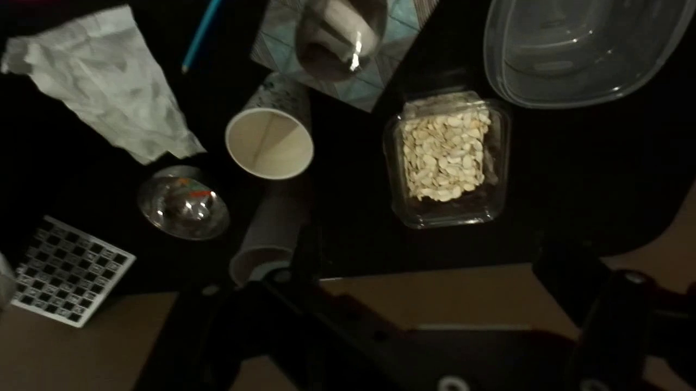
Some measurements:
**closest to cam between pixel (491, 109) and pixel (403, 368)?**
pixel (403, 368)

**Pixel (383, 161): less than 50 inches from camera? Yes or no?**
yes

**For this image, is the camera closer to pixel (384, 308) or not, when compared with pixel (466, 51)? Yes or no?**
no

**how about pixel (273, 120), is it farther than 30 inches from the camera
Yes or no?**
no

**So how far away from us is pixel (511, 273) in this picture?**
approximately 28 inches

**what's the real distance pixel (511, 273) to pixel (466, 51)**
approximately 17 inches

**Estimate the true distance between pixel (403, 368) and pixel (273, 120).**
approximately 17 inches

